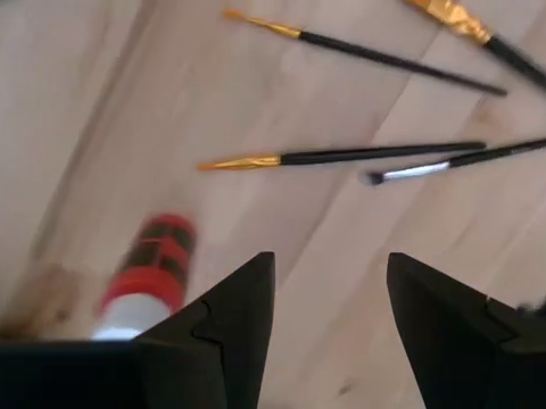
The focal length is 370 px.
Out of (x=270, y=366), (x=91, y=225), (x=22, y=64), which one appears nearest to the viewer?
(x=22, y=64)

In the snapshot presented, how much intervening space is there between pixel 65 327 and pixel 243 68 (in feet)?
0.606

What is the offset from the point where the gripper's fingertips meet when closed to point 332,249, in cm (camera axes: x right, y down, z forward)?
(2.0, 0.9, 12.4)

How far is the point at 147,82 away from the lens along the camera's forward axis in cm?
19.0

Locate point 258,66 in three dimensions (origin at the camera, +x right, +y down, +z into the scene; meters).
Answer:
(-0.007, -0.072, 0.193)

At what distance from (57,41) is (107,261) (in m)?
0.116

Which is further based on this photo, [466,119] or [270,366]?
[270,366]

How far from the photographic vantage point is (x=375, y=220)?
0.230 m

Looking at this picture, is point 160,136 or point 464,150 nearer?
point 160,136

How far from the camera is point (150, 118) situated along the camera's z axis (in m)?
0.196

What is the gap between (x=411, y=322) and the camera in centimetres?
8.6

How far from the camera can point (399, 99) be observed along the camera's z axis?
20.6 cm

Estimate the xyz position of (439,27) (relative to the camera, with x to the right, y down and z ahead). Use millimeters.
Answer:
(92, -97, 196)

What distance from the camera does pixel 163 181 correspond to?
20.7 cm

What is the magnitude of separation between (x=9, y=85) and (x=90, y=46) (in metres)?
0.043

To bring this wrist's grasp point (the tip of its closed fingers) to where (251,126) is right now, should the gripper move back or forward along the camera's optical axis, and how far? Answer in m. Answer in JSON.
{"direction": "forward", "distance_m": 0.094}

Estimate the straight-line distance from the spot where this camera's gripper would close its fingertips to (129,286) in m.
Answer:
0.080

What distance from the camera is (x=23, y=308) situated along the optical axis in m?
0.221

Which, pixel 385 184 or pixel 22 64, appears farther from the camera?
pixel 385 184

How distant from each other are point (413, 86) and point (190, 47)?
0.123 metres

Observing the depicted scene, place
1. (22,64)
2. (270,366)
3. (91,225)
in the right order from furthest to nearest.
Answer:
(270,366) → (91,225) → (22,64)

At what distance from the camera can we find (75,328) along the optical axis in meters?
0.229

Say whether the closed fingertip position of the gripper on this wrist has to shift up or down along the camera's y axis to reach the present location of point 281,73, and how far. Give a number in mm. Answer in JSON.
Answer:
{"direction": "up", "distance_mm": 89}

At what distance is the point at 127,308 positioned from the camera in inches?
5.23

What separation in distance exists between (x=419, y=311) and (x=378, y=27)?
16.4 cm

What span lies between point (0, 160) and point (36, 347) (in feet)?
0.639

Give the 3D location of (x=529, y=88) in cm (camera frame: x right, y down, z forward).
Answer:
(15.6, -7.1, 21.2)
